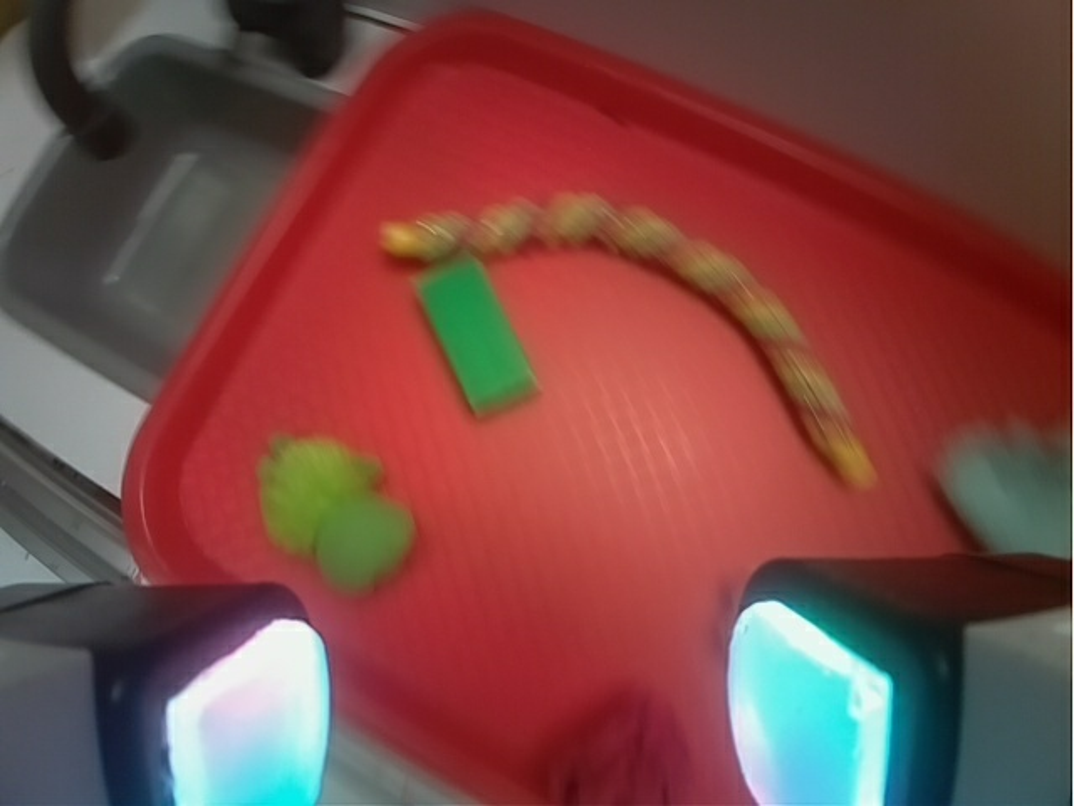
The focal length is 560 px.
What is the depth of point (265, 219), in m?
0.25
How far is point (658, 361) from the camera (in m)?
0.24
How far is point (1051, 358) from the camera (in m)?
0.23
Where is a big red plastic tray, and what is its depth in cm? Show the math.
Location: (598, 519)
Opposite edges: (402, 750), (781, 130)
Size in the image = sqrt((781 - 402)^2 + (750 - 130)^2) = 727 px
Real size ≈ 30.5 cm
Depth = focal length * real size / size in the image = 560 * 30.5 / 727 = 23.5 cm
